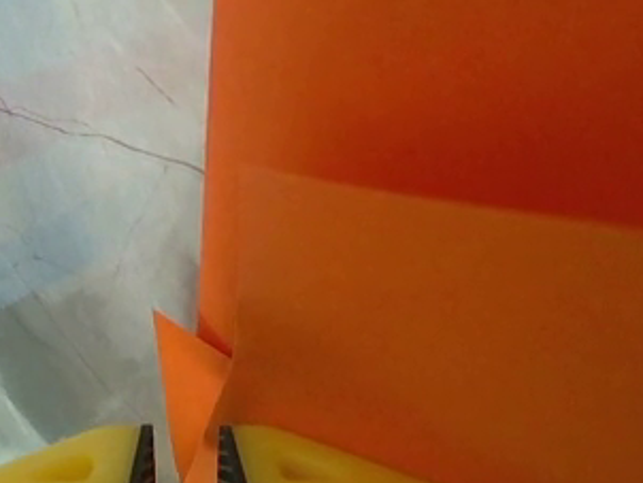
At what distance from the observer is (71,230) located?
12.6 centimetres

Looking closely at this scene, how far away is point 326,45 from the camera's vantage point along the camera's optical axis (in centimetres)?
6.6

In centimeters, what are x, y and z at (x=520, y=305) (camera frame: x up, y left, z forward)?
(-0.4, -1.4, 6.4)

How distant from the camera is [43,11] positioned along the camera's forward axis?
0.102 metres

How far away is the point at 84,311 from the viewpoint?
0.137m

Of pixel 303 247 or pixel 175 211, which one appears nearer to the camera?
pixel 303 247

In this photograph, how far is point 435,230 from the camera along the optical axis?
66 mm

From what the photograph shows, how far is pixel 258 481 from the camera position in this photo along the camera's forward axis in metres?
0.077

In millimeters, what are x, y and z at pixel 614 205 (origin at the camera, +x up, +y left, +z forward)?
(3, -18, 57)

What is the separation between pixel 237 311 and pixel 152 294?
3.1 cm

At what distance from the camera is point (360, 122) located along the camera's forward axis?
0.221 feet

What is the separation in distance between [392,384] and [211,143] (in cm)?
3.0

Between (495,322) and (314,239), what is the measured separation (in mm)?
17

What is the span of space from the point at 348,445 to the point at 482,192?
0.104 feet

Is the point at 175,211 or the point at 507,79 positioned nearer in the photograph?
the point at 507,79

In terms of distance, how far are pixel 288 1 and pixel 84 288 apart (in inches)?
3.15

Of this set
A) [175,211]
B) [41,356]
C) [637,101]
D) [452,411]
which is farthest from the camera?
[41,356]

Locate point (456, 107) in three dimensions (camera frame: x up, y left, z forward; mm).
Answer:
(10, -9, 61)

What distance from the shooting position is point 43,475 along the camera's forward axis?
3.00 inches

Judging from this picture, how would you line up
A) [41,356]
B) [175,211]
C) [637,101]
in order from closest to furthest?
[637,101] → [175,211] → [41,356]

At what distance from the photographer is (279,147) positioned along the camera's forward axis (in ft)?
0.247

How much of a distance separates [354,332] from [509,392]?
1.4cm
